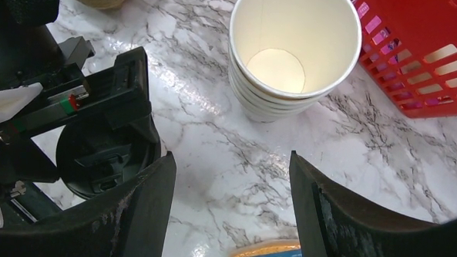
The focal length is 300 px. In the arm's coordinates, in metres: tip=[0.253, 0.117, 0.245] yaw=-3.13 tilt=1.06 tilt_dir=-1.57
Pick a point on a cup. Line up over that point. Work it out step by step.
Cup: pixel (296, 34)
Where the gripper would land: (235, 174)
Offset right in the image ≈ 0.054 m
Offset up in the image ≈ 0.117 m
Image right, in the arm's axes = (cos(yaw), sin(yaw)) = (cos(-3.13), sin(-3.13)) = (-1.000, -0.012)
Image up, in the arm's axes = (-sin(yaw), cos(yaw)) = (0.012, -1.000)
Move = offset right * image right + offset up * image up = 0.054 * (-1.000, -0.012) + 0.117 * (0.012, -1.000) = (-0.053, -0.118) m
New position = tip + move = (0.253, 0.117) + (-0.053, -0.118) = (0.200, -0.001) m
Distance to move = sqrt((-0.053)^2 + (-0.118)^2) = 0.129 m
Lined up already (within 0.02 m)? 0.129 >= 0.02, so no
